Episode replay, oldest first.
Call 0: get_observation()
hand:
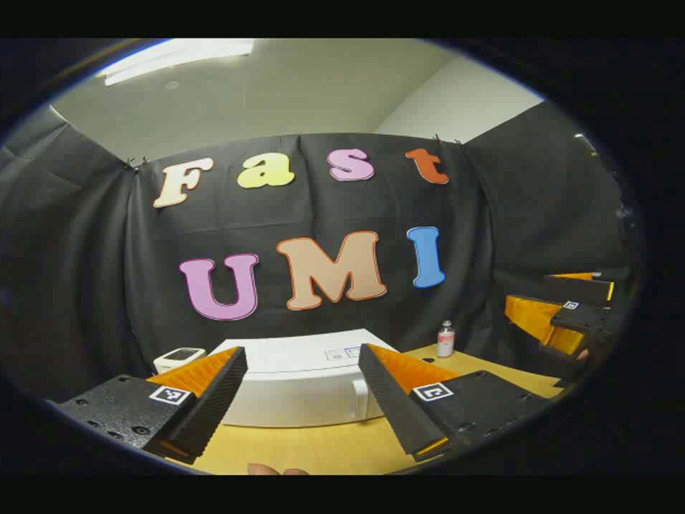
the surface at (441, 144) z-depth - 865mm
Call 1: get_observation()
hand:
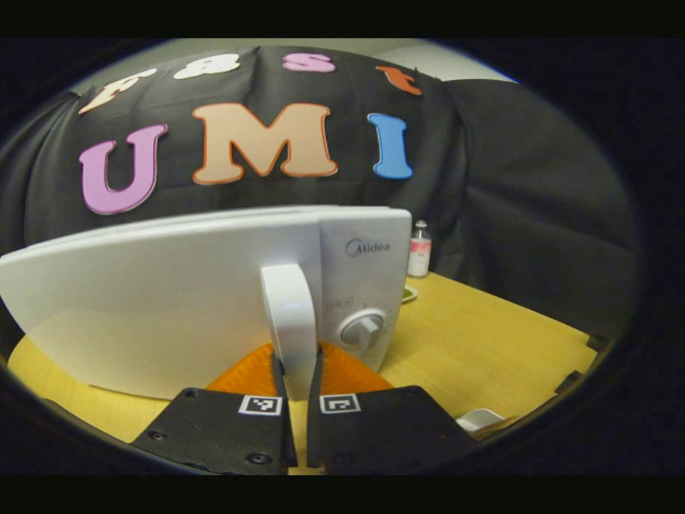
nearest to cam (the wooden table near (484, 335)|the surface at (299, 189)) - The wooden table near (484, 335)
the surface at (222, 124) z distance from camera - 412mm
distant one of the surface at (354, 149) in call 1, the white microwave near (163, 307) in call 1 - The surface at (354, 149) in call 1
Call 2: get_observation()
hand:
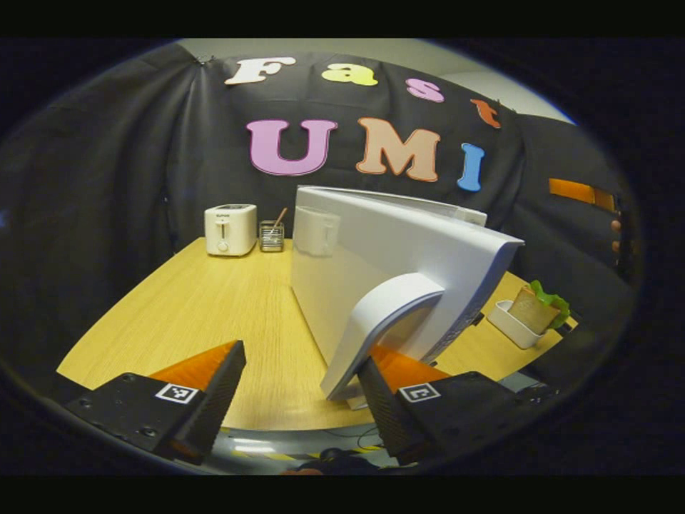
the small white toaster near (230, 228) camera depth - 524mm
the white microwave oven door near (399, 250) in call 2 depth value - 136mm
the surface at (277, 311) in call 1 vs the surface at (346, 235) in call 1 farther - The surface at (346, 235) in call 1
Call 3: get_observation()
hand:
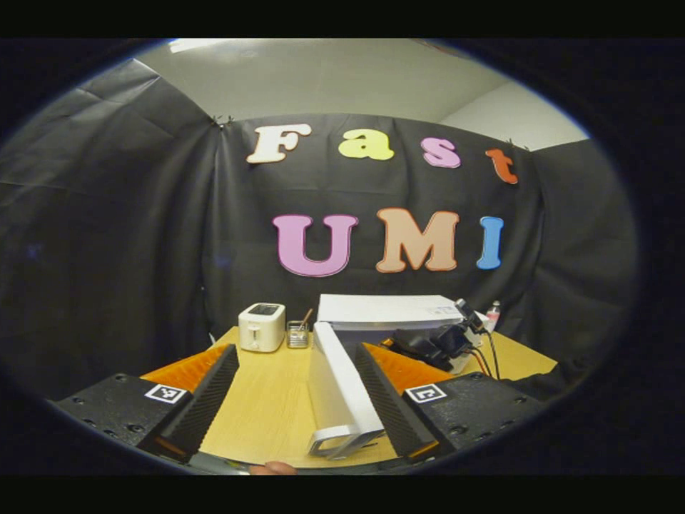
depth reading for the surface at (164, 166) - 553mm
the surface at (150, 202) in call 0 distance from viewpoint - 618mm
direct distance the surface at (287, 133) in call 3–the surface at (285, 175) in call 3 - 220mm
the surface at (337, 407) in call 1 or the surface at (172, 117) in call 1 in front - The surface at (337, 407) in call 1
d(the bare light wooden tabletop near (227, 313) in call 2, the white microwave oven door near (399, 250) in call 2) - 300mm
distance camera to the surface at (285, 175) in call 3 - 797mm
